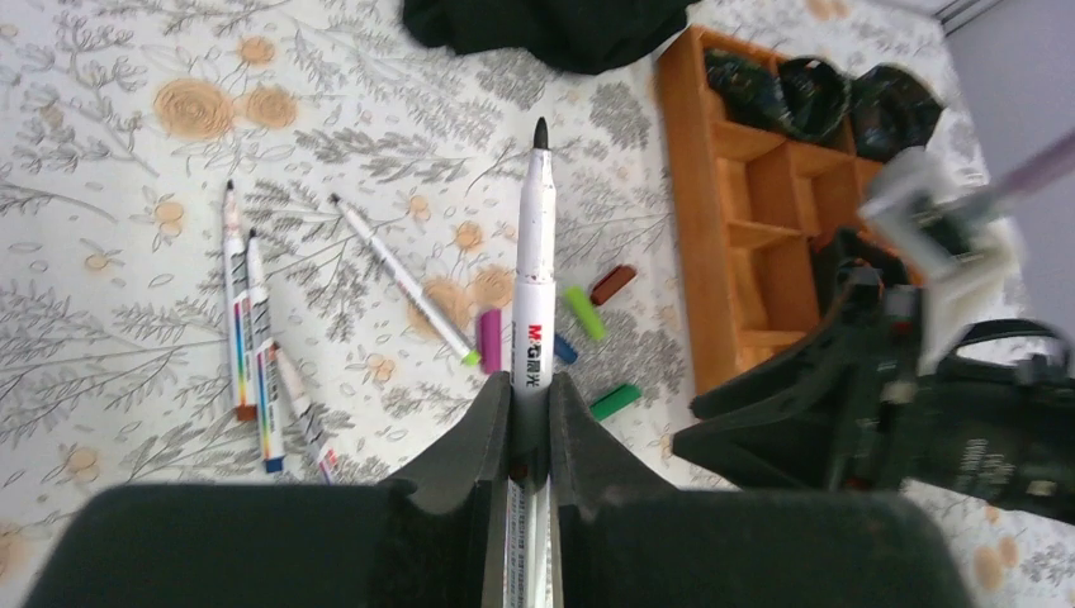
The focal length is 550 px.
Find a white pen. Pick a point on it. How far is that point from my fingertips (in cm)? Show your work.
Where the fingertips would meet: pixel (530, 380), depth ≈ 14.9 cm
White pen: pixel (240, 338), depth ≈ 28.9 cm
Ahead = object depth - fingertip depth = 28.9 - 14.9 = 14.0 cm
Right of the fingertips ≈ -15.7 cm
Down from the fingertips ≈ -0.3 cm
Total distance = sqrt(ahead^2 + right^2 + down^2) = sqrt(14.0^2 + (-15.7)^2 + (-0.3)^2) = 21.0 cm
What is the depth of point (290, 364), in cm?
30.2
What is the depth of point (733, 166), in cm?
48.5
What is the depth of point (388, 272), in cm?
33.8
